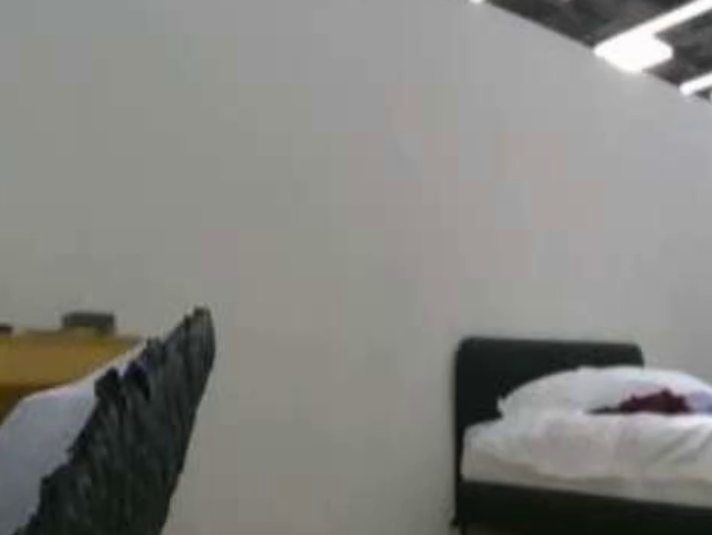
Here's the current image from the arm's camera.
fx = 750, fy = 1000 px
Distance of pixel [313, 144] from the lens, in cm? About 315.8 centimeters from the camera.
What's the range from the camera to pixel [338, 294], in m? The depth is 3.145 meters.
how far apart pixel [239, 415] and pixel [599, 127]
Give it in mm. Best guess: 2489 millimeters.
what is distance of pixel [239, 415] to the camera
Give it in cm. It's about 285.1 centimeters away.
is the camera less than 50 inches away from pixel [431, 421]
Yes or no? No
